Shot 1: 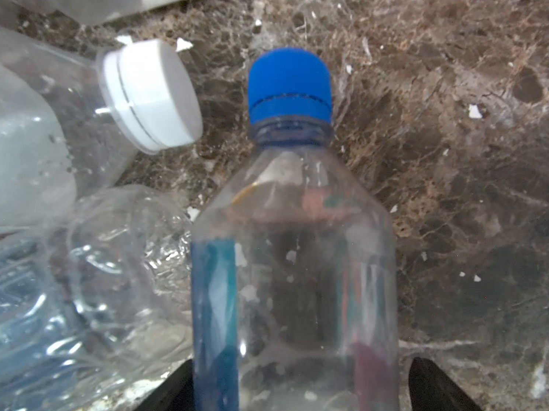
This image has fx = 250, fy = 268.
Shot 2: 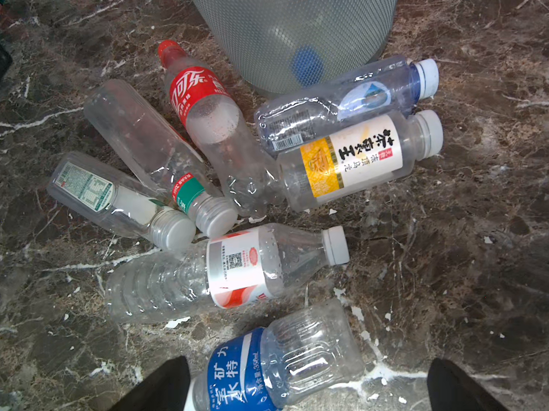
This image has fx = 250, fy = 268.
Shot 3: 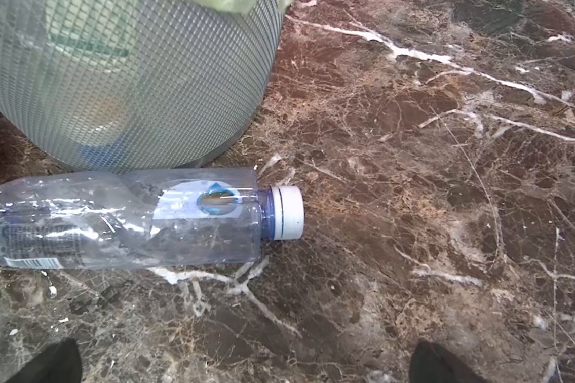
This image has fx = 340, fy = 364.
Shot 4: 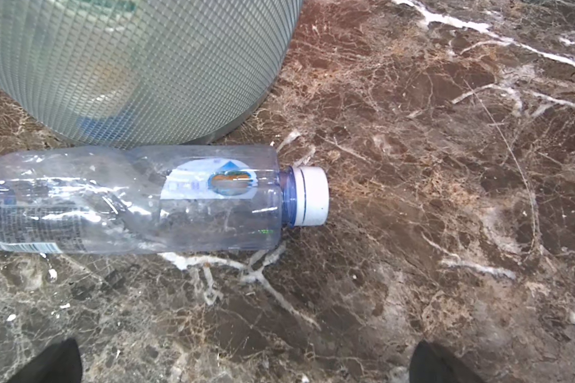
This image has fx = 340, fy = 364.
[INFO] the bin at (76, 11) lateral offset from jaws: 2 in to the left
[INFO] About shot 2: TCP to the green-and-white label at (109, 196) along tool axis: 7 in
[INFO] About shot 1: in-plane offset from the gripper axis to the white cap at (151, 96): 2 in to the left, 3 in up
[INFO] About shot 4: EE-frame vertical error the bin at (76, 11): 3 in up
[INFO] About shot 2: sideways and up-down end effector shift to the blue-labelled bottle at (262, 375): 1 in to the left, 3 in down
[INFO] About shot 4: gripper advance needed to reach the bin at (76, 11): 3 in
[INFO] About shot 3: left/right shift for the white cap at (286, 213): 1 in to the right
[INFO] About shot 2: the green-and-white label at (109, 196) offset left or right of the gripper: 8 in to the left
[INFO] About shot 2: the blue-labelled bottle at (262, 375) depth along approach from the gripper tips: 2 in
